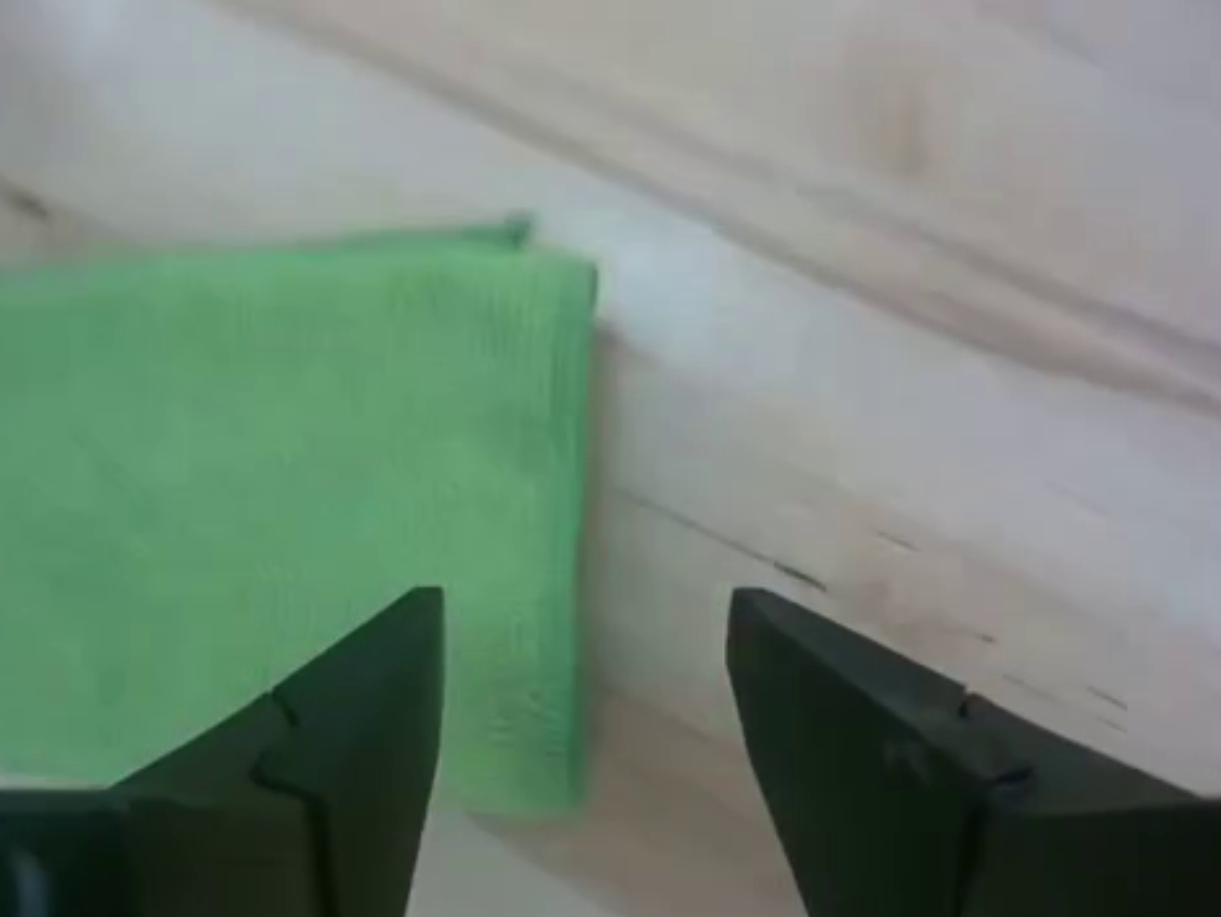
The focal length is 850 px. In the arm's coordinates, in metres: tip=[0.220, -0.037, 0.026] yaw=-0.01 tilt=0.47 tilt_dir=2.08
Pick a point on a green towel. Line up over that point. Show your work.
Green towel: at (154, 455)
Where the gripper would land: (624, 587)
Gap right in the image ≈ -0.092 m
Gap up in the image ≈ 0.024 m
Image right, in the arm's axes = (cos(yaw), sin(yaw)) = (cos(-0.01), sin(-0.01)) = (1.000, -0.010)
Image up, in the arm's axes = (-sin(yaw), cos(yaw)) = (0.010, 1.000)
Move = gap right · image right + gap up · image up = -0.092 · (1.000, -0.010) + 0.024 · (0.010, 1.000) = (-0.092, 0.025) m
Goal = tip + move = (0.220, -0.037) + (-0.092, 0.025) = (0.128, -0.012) m
Length of the move = √((-0.092)² + 0.025²) = 0.095 m
Lined up already (within 0.02 m)? 0.095 ≥ 0.02, so no
